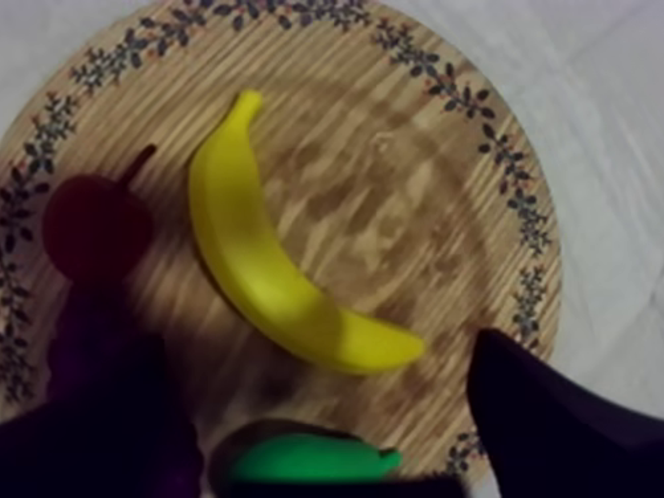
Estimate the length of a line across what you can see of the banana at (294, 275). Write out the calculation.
Physical size: about 13.2 cm
Endpoints: (205, 141), (362, 375)
Size in the image = sqrt((362 - 205)^2 + (375 - 141)^2) = 282 px
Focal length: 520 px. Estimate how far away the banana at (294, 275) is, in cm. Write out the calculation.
Distance from the camera = focal length * physical size / size in the image = 520 * 13.2 / 282 = 24.3 cm
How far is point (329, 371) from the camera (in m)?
0.259
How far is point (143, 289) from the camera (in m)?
0.240
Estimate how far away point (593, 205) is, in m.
0.296
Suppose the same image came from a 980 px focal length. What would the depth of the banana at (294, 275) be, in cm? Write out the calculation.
Distance from the camera = focal length * physical size / size in the image = 980 * 13.2 / 282 = 45.9 cm
